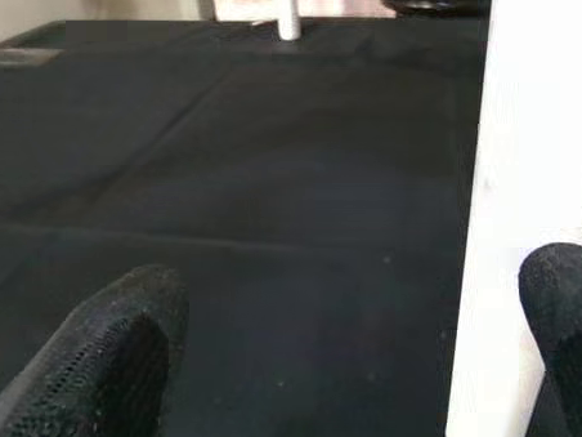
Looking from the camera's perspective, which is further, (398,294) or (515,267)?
(398,294)

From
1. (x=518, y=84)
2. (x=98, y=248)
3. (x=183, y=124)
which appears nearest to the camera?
(x=518, y=84)

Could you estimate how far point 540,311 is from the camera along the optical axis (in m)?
0.09

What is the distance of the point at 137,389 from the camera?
0.07m

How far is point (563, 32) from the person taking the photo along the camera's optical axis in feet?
0.35

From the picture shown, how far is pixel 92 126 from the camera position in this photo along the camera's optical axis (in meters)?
0.49

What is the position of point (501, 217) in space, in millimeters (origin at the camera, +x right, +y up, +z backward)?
(50, 0, -123)

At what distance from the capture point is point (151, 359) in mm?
79

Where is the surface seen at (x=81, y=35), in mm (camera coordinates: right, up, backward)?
(-329, 288, -841)

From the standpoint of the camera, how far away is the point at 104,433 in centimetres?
6.7

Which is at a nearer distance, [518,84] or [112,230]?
[518,84]

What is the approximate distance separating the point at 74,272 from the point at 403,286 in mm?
185

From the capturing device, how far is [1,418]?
0.203 ft

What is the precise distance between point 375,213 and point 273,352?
12.5 centimetres

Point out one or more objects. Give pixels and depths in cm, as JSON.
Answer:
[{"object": "leg", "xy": [532, 214], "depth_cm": 11.9}]

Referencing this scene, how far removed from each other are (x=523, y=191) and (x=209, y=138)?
358 mm

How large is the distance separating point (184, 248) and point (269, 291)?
0.07 meters

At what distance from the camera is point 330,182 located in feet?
1.20
